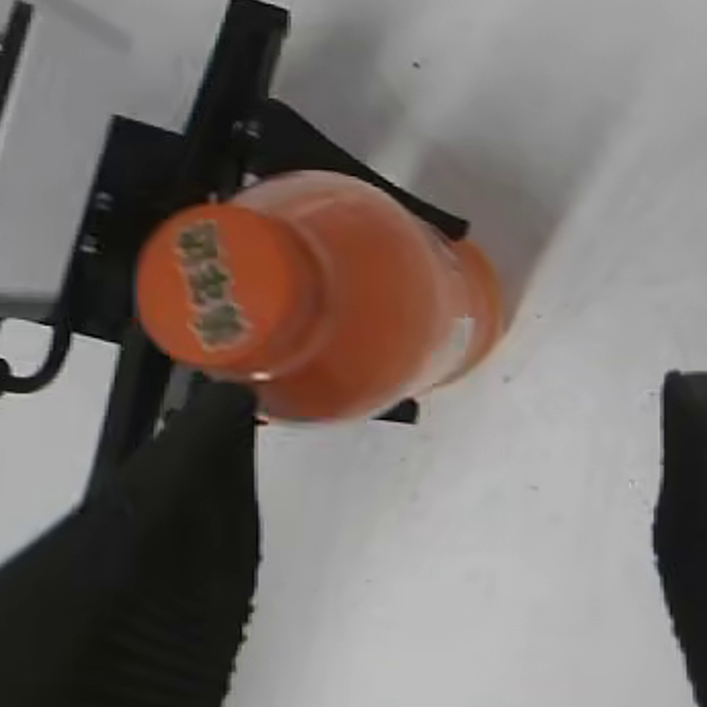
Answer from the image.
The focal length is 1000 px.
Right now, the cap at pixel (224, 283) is 2.8 in from the gripper tips.
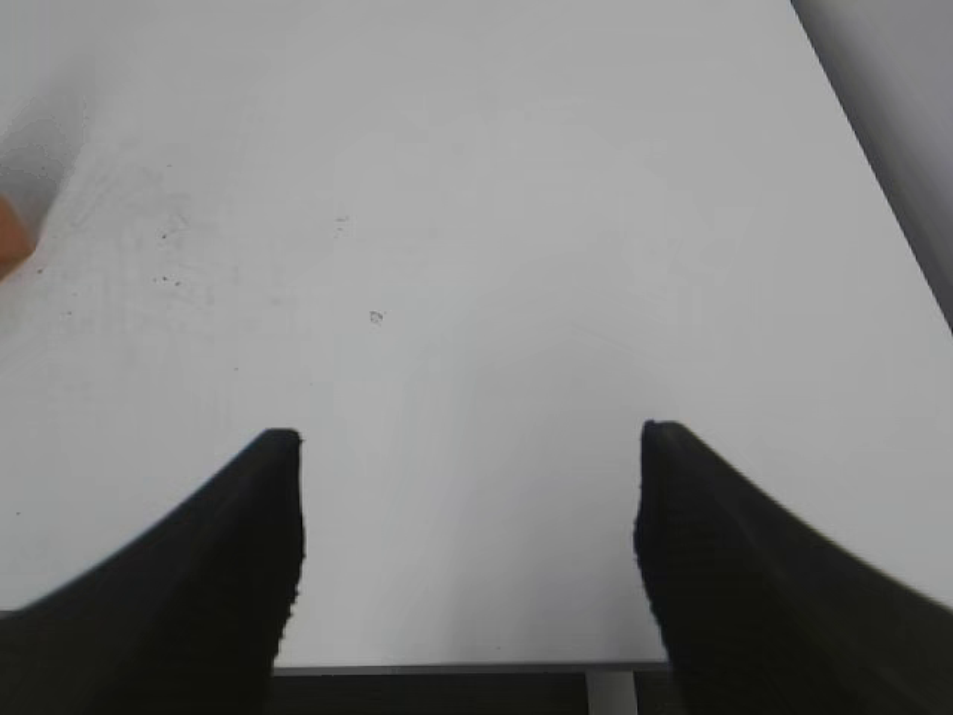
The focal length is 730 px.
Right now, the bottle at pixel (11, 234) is 16.8 in from the gripper tips.
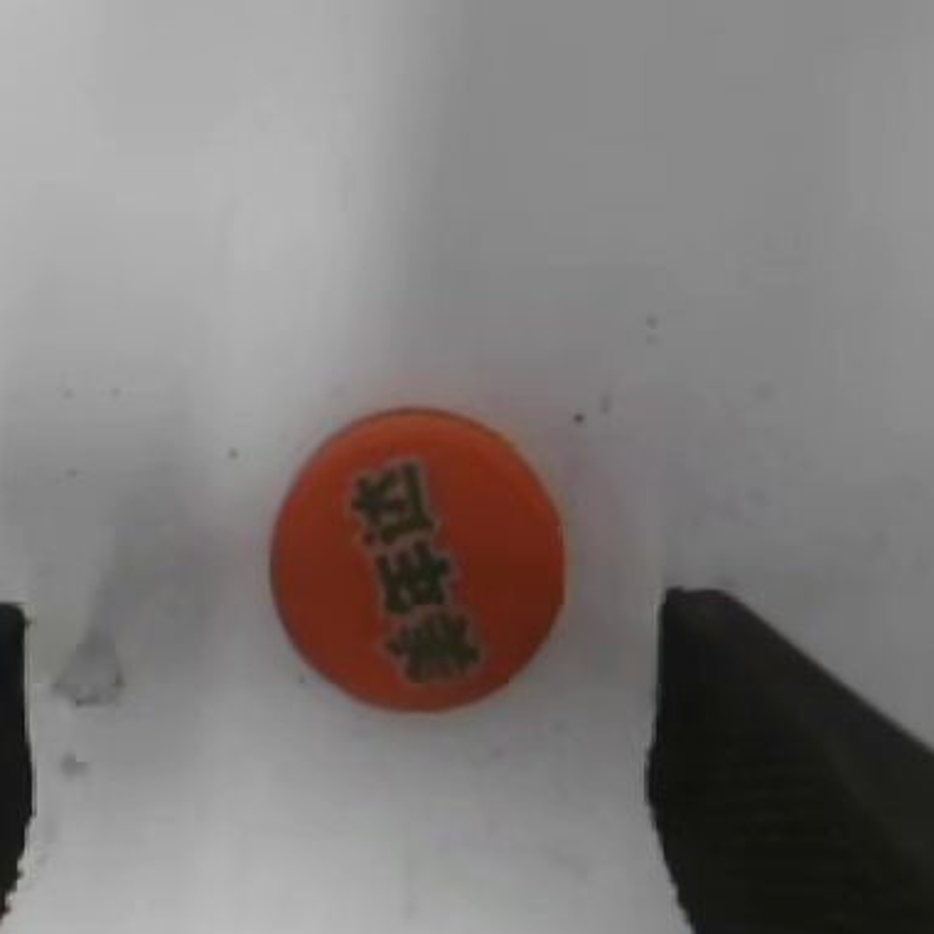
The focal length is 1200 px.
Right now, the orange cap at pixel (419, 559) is 0.8 in from the gripper tips.
